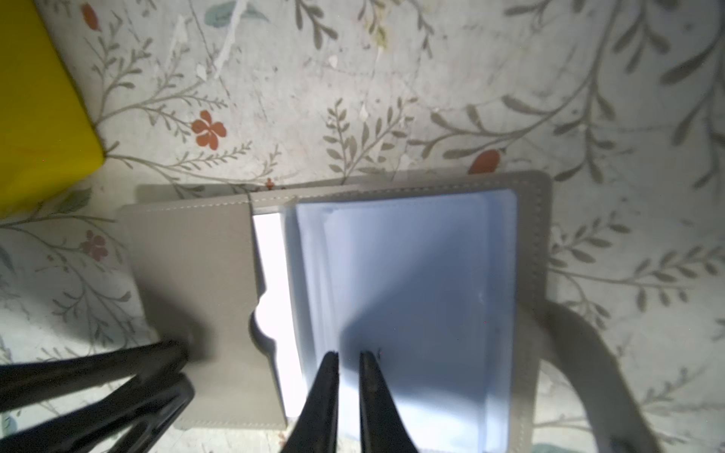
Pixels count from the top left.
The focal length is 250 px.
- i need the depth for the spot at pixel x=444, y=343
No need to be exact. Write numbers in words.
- ninety-five millimetres
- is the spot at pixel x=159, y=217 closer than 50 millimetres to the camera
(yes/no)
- no
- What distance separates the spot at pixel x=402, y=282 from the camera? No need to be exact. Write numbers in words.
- ninety-two millimetres
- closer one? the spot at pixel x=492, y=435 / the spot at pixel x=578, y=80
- the spot at pixel x=578, y=80
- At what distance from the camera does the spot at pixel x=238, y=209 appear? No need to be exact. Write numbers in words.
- ninety-nine millimetres
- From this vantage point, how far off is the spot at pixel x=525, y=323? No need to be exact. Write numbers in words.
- eighty-eight millimetres
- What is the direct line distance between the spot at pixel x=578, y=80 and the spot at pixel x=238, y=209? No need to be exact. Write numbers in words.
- one hundred seventeen millimetres
